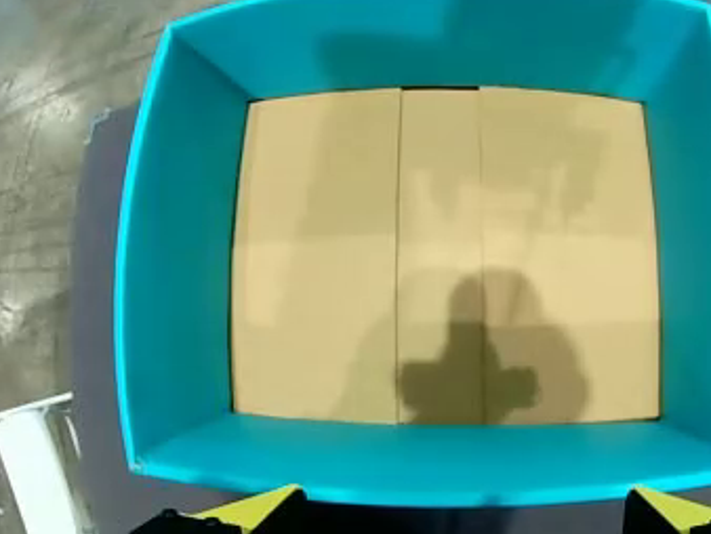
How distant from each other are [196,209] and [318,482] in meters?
0.221

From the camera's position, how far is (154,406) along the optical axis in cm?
26.3

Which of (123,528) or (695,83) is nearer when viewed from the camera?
(695,83)

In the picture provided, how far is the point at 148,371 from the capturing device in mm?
263

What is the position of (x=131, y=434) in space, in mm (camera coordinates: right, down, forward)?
(-143, 93, 235)

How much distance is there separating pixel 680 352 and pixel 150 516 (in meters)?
0.521

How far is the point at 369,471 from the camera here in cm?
22.3

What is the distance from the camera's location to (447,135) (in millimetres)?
348

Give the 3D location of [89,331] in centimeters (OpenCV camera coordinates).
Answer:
(-30.0, 5.7, 42.7)

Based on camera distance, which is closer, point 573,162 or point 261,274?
point 573,162

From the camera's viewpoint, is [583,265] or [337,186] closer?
[583,265]

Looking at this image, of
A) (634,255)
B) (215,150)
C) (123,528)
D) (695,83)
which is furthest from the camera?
(123,528)

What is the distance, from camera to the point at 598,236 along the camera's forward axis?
30.9 cm

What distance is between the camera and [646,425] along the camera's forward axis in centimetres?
26.5

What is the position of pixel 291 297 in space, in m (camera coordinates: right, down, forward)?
(-0.053, 0.024, 0.362)

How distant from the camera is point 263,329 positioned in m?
0.365

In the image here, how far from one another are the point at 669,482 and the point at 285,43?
1.230 feet

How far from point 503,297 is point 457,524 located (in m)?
0.190

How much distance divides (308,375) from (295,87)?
24.5cm

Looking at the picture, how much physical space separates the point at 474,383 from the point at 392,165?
0.185m

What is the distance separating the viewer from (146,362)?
263 millimetres

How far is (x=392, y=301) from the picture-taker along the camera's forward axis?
1.121 feet

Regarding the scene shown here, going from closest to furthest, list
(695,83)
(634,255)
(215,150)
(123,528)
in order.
(695,83)
(634,255)
(215,150)
(123,528)
